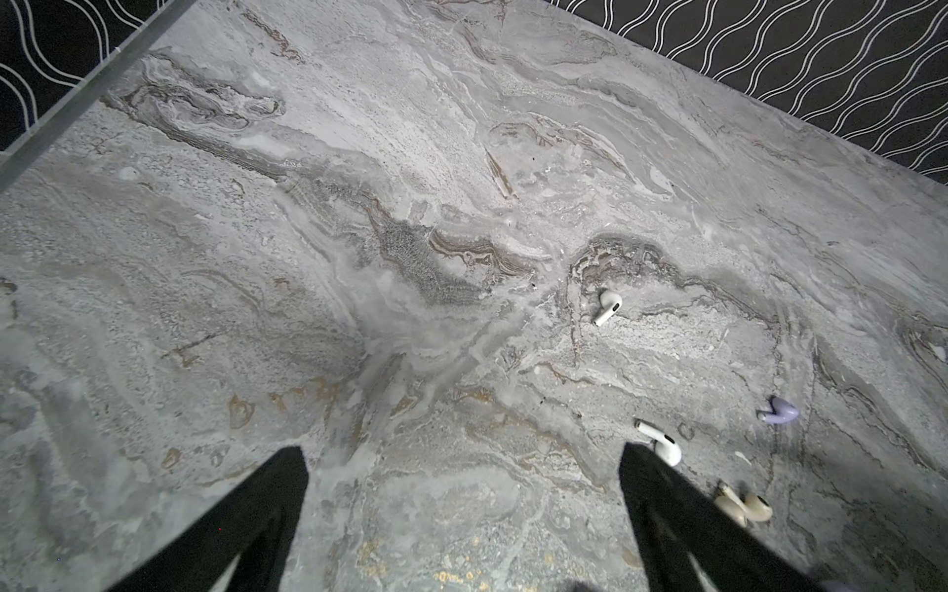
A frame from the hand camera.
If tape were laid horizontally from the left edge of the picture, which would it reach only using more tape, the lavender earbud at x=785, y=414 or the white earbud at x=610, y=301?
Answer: the lavender earbud
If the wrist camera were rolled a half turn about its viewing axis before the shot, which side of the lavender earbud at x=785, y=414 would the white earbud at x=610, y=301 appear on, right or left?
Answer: right
